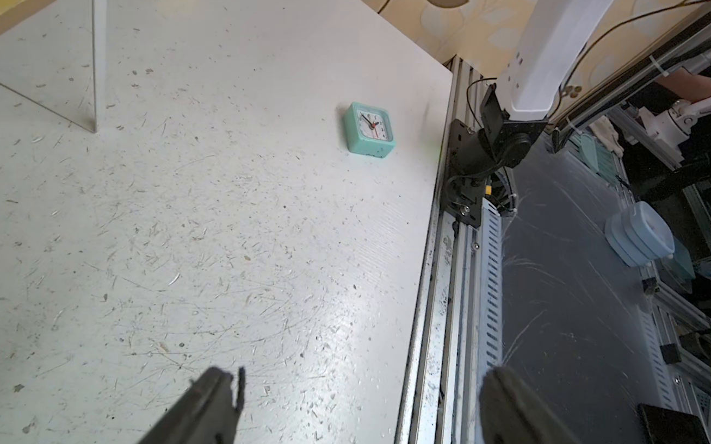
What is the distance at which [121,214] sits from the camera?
307 mm

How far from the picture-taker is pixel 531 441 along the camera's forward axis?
7.3 centimetres

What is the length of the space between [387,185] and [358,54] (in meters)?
0.232

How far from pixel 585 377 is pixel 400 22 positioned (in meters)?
0.673

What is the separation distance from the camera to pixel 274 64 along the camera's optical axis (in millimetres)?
463

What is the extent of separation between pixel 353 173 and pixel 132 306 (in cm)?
26.7

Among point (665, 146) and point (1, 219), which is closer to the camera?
point (1, 219)

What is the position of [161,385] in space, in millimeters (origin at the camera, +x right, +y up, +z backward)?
(-140, -109, -280)

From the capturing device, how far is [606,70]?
696 millimetres

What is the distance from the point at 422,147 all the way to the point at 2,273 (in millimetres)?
475

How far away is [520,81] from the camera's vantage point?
0.388 meters

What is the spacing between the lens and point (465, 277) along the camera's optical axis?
1.565 feet

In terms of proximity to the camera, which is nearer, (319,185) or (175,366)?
(175,366)

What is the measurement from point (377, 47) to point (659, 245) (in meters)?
0.615

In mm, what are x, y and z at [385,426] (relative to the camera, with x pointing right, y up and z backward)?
(28, -172, -352)

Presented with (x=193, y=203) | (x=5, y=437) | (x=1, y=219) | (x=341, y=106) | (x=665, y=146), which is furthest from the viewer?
(x=665, y=146)

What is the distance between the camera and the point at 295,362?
1.094 feet

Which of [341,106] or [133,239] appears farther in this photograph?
[341,106]

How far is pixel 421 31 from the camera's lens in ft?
2.430

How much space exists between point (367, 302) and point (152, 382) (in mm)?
199

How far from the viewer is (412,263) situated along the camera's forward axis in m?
0.447

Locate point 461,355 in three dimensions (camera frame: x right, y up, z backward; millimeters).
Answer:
(118, -137, -423)

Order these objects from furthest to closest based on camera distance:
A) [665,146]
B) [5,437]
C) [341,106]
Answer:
[665,146] → [341,106] → [5,437]
